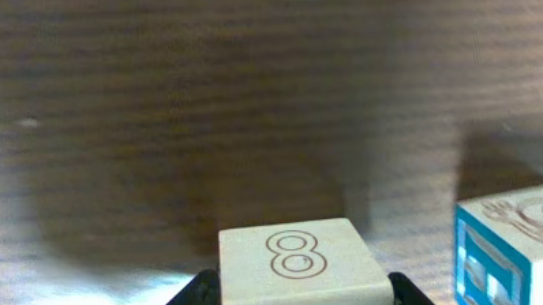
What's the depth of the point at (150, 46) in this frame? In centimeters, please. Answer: Its depth is about 8.8 cm.
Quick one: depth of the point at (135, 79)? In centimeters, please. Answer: It's roughly 8.9 cm from the lens.
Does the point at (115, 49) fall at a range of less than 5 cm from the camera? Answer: No
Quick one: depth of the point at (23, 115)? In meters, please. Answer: Somewhere near 0.089 m.
